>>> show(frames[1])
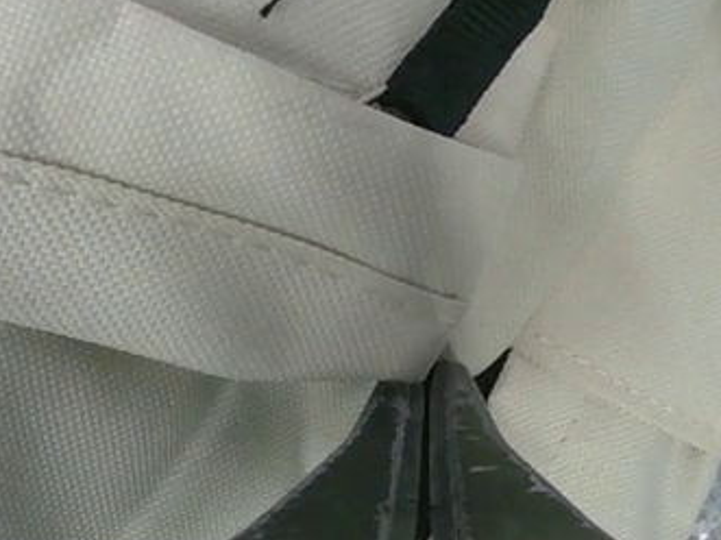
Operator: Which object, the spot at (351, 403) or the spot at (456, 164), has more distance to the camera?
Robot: The spot at (351, 403) is further.
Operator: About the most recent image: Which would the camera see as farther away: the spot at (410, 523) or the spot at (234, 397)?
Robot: The spot at (234, 397) lies farther out.
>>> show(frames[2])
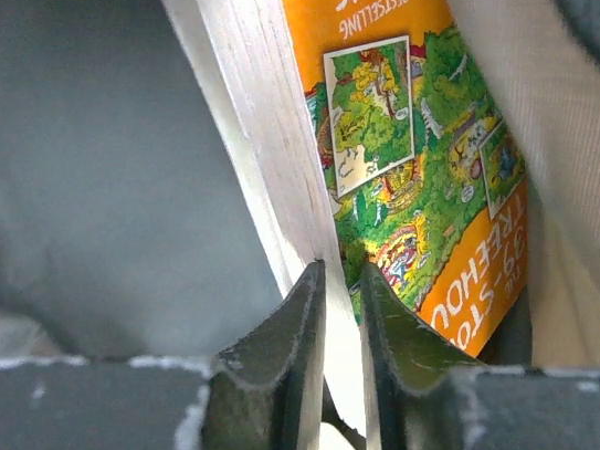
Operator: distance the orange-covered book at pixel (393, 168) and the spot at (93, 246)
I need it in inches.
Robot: It comes to 4.3 inches.
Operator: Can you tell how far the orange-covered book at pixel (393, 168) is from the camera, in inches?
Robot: 6.1 inches.
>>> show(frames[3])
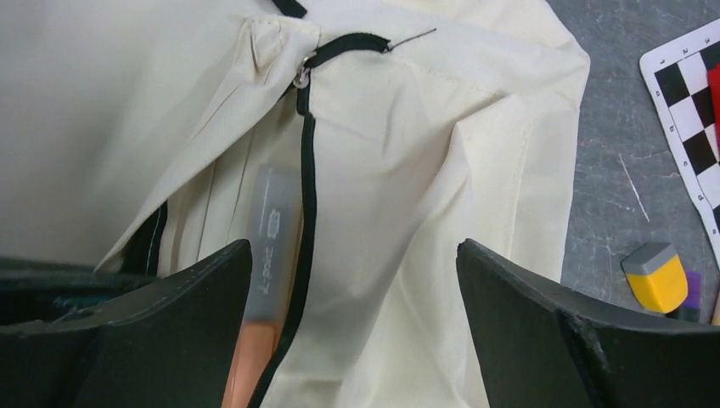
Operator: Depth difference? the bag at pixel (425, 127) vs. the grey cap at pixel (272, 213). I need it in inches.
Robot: The bag at pixel (425, 127) is 1.2 inches farther back.
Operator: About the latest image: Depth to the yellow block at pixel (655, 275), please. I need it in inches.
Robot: Approximately 12.0 inches.
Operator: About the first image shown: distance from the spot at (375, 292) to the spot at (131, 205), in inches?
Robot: My estimate is 1.2 inches.
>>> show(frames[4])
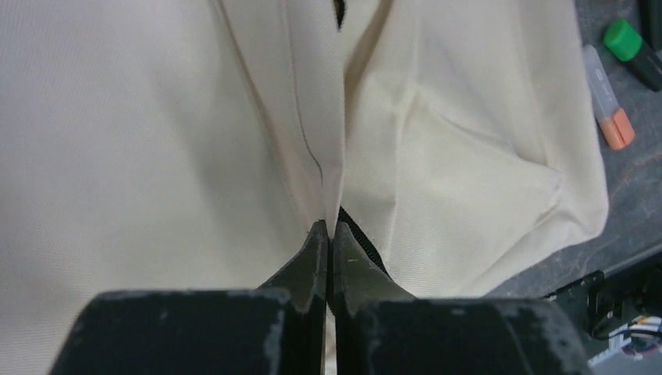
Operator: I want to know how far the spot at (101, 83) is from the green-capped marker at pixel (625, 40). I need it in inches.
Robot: It's about 16.9 inches.
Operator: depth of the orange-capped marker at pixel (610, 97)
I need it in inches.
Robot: Maybe 12.8 inches.
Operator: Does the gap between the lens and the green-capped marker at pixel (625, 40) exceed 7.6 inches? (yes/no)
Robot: yes
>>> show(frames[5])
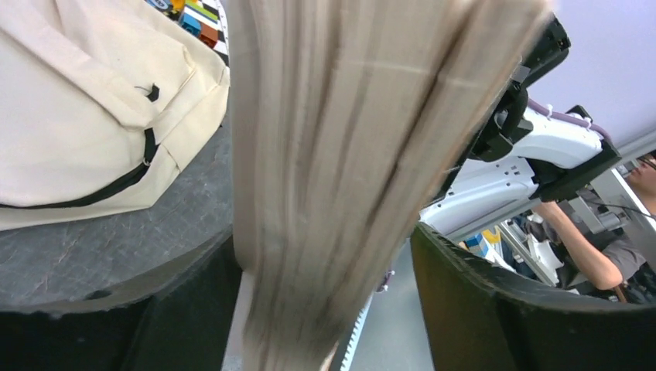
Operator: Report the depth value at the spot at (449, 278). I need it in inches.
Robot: It's about 3.9 inches away.
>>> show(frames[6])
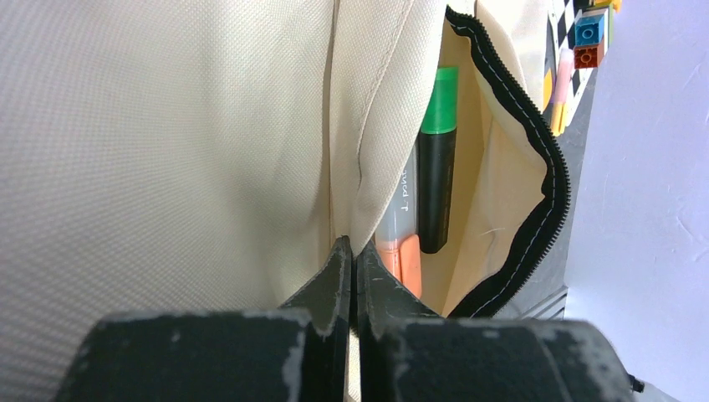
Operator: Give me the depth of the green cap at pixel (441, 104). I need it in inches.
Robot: Maybe 6.9 inches.
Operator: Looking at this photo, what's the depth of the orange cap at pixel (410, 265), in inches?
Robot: Somewhere near 7.3 inches.
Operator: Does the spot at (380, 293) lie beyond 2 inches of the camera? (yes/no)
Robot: yes
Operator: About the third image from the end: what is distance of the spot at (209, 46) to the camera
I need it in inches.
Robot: That's 7.0 inches.
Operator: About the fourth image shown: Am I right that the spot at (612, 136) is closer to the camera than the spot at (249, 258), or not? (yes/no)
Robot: no
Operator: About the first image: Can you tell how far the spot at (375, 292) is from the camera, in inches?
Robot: About 4.5 inches from the camera.
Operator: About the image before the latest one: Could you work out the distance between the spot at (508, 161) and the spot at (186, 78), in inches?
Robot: The distance is about 19.3 inches.
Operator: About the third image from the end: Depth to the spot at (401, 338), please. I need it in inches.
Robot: Somewhere near 1.2 inches.
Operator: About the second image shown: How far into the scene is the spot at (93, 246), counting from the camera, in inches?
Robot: Depth: 6.9 inches.
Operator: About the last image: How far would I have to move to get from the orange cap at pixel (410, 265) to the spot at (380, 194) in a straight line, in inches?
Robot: Just about 2.6 inches.
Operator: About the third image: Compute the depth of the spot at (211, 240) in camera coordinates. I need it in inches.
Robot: It's about 6.6 inches away.
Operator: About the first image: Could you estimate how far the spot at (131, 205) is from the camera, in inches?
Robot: It's roughly 3.9 inches from the lens.
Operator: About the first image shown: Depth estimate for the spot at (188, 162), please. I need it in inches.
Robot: Its depth is about 4.0 inches.
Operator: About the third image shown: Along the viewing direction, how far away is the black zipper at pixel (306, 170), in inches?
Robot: Its depth is about 7.0 inches.
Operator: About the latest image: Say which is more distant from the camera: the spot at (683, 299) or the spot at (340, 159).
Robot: I think the spot at (683, 299).
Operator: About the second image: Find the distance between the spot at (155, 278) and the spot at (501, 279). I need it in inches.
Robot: It comes to 5.9 inches.
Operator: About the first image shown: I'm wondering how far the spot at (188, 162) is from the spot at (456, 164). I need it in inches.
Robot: approx 1.3 inches
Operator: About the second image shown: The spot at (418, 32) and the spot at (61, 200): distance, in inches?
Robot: About 5.1 inches apart.
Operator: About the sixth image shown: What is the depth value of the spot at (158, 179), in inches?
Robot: The spot at (158, 179) sits about 4.0 inches away.
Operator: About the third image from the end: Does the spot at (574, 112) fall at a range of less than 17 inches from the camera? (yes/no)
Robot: yes
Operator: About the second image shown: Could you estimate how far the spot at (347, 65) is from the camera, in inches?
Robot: I'd say 5.4 inches.
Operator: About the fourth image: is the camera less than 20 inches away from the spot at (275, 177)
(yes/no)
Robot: yes
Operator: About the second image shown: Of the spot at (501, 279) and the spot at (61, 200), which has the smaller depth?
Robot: The spot at (61, 200) is closest.
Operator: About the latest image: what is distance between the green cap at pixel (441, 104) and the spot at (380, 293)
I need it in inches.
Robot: I get 4.5 inches.
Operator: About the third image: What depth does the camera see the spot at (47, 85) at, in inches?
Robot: The spot at (47, 85) sits about 6.1 inches away.
